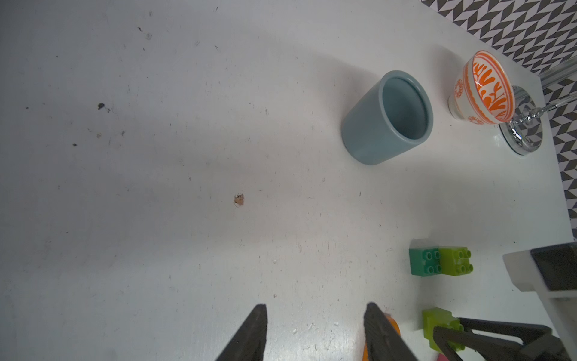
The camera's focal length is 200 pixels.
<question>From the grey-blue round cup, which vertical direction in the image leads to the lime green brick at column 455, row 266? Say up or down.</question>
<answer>down</answer>
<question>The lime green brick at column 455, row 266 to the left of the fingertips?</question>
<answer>nope</answer>
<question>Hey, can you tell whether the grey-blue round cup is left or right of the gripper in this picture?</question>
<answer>right</answer>
